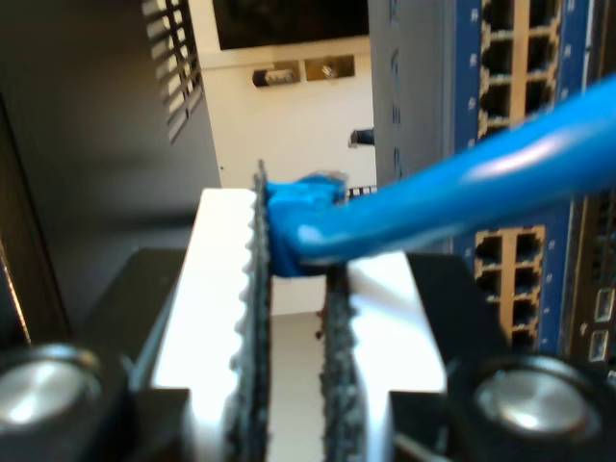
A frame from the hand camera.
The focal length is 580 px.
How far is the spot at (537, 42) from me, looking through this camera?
205 mm.
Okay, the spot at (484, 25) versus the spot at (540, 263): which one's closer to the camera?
The spot at (484, 25).
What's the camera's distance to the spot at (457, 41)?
204 mm.
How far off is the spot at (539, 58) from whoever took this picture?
207 mm.
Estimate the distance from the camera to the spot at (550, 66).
207 mm.
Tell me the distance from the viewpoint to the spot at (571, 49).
204 mm.
